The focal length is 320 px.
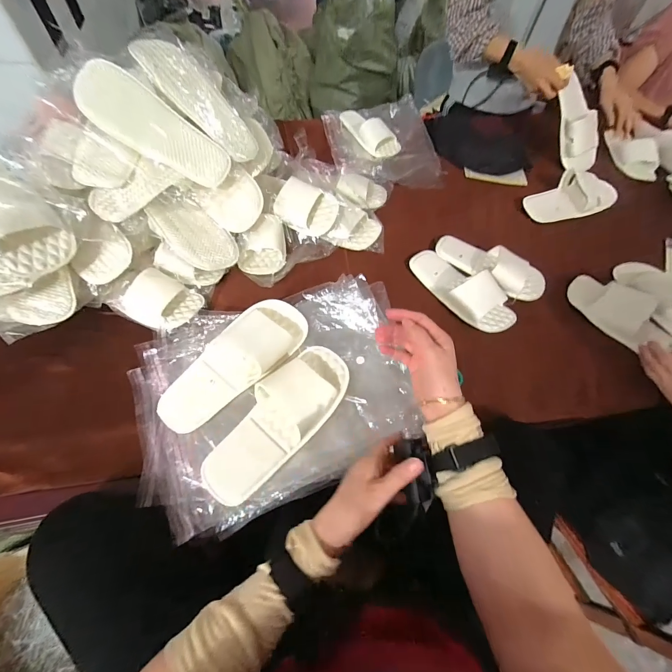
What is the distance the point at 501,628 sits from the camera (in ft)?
0.966

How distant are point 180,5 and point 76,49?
3.326 feet

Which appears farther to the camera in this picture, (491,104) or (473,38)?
(491,104)

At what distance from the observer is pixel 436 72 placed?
1.435m

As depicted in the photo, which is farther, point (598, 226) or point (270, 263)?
point (598, 226)

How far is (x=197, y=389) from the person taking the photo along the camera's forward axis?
51.6 cm

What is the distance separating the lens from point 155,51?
22.86 inches

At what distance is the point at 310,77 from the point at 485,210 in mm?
1485

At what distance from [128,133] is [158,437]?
51.5 cm

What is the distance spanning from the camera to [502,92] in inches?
38.03

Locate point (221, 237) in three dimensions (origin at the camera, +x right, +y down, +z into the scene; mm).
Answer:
(-223, -192, 625)

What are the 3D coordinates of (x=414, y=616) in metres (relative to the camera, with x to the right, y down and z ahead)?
(0.088, 0.316, 0.363)

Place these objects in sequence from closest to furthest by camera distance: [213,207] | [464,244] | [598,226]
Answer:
[213,207], [464,244], [598,226]

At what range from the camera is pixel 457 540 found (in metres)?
0.338

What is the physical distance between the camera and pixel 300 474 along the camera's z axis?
47.6 centimetres

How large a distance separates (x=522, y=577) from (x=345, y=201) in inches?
26.90

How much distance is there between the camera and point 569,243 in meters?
0.778

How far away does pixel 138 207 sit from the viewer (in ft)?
1.857

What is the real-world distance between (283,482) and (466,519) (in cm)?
25.6

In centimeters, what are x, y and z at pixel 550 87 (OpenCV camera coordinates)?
(58.5, -67.9, 87.8)

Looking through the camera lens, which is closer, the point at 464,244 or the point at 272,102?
the point at 464,244

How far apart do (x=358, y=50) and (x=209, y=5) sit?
1.088 m

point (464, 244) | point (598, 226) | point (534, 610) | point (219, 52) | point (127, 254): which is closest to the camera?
point (534, 610)
